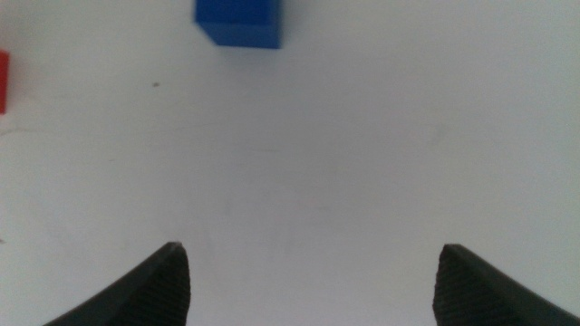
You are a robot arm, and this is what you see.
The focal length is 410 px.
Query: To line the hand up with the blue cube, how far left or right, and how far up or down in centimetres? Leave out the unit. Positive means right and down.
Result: -3.9, -6.6
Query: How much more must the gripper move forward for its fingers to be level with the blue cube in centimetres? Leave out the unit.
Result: 17.3
